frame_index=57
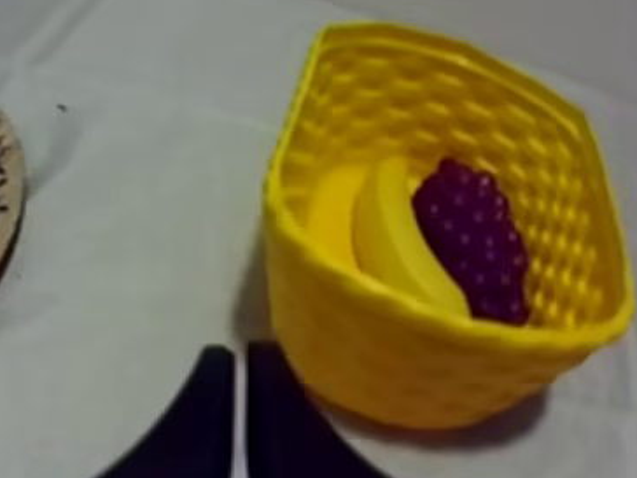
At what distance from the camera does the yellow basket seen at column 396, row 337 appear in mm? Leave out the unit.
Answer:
266
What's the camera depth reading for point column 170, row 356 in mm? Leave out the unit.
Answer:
334
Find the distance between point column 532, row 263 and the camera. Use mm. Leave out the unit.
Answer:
397
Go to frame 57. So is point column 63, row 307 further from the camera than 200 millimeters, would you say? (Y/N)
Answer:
Y.
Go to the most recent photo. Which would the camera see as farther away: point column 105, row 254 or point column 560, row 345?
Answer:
point column 105, row 254
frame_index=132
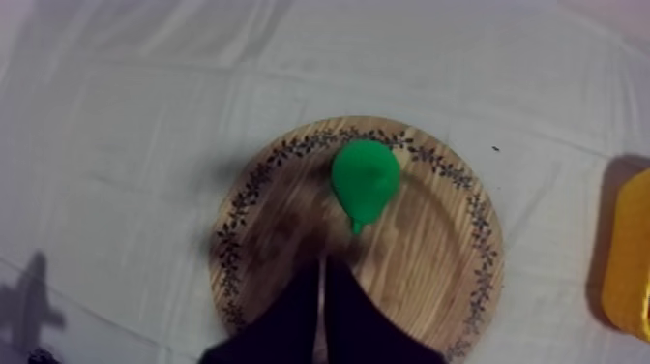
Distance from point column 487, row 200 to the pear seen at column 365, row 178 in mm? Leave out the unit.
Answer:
141
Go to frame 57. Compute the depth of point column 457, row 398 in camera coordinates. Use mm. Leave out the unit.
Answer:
299
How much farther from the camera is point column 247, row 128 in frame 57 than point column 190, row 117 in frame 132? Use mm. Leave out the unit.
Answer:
62
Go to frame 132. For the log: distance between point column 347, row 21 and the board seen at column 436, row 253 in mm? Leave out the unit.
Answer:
285
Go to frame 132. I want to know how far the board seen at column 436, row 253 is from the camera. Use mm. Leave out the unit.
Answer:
375
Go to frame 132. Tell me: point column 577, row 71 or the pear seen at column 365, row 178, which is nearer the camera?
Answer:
pear seen at column 365, row 178
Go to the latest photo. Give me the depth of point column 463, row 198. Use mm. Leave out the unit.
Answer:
376
